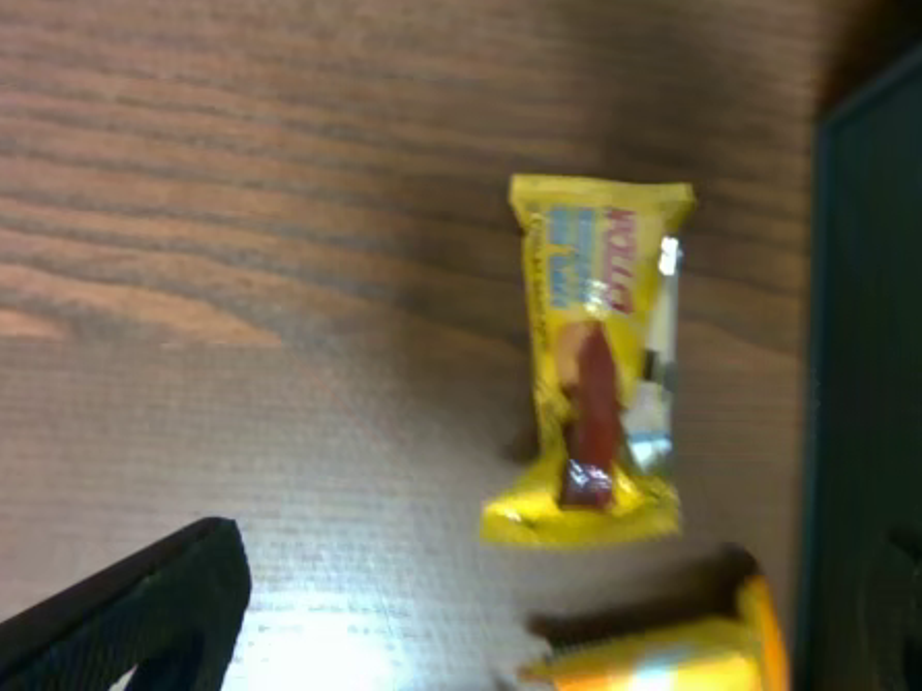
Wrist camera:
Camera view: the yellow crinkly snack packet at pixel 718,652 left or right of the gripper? right
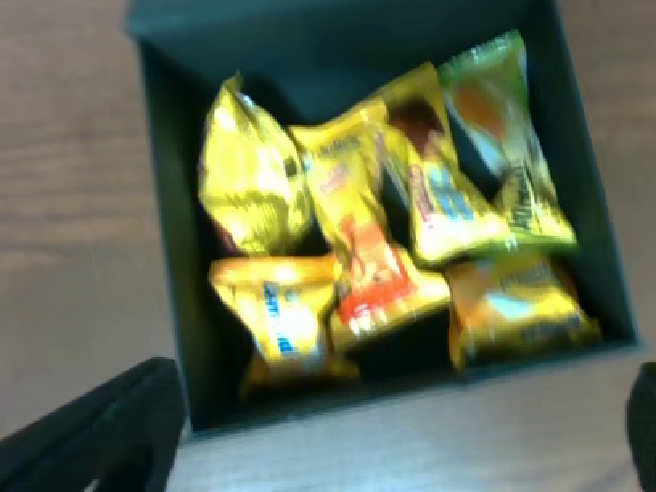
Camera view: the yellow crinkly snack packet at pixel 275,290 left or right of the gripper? left
